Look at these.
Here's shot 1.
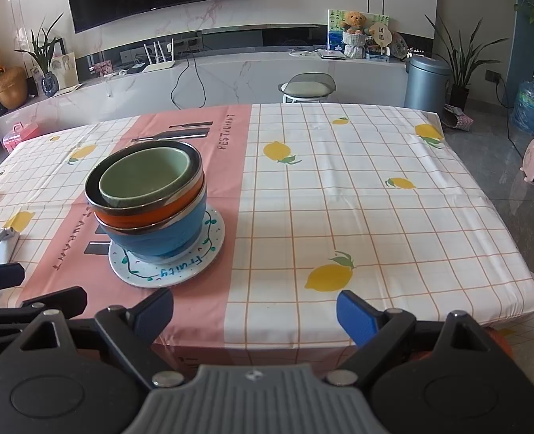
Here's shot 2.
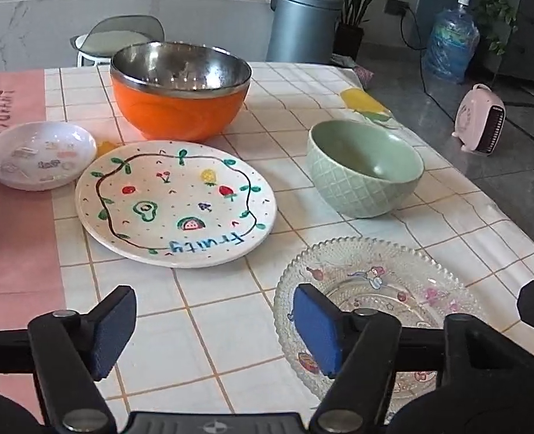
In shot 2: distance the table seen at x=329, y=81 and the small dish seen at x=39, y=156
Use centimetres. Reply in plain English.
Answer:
The distance is about 40.8 cm.
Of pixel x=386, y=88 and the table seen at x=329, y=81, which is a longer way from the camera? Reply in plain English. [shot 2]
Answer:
Pixel x=386, y=88 lies farther out.
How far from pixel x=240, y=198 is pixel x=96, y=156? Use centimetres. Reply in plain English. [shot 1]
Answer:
Straight line: 34.4 cm.
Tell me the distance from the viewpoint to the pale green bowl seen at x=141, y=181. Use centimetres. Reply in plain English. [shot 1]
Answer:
The pale green bowl seen at x=141, y=181 sits about 28.7 cm away.
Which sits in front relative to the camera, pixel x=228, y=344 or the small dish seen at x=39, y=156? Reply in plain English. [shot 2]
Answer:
Pixel x=228, y=344 is nearer the lens.
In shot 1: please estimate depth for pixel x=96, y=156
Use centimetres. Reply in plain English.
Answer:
The camera is 51.2 cm from pixel x=96, y=156.
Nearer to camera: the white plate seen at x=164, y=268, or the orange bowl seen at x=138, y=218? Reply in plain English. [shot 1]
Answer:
The orange bowl is closest.
